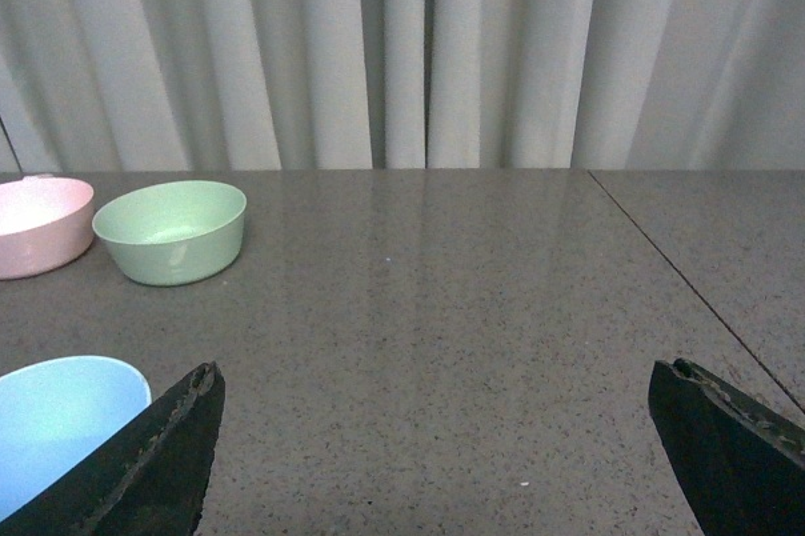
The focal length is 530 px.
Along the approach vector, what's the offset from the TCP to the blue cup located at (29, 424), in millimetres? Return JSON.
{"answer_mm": 73}

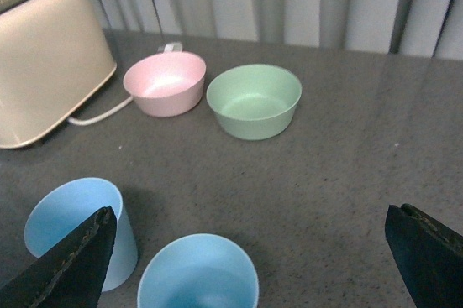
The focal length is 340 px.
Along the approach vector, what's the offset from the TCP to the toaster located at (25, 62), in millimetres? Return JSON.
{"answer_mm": 322}

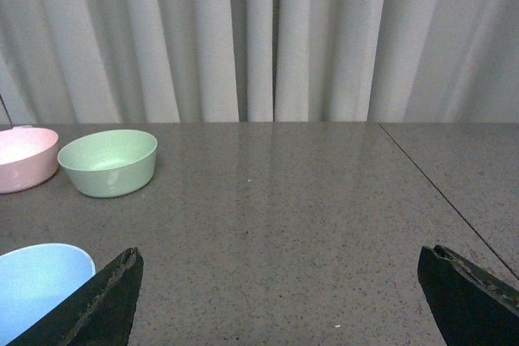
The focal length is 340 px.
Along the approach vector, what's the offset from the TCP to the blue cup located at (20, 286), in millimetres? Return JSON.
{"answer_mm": 74}

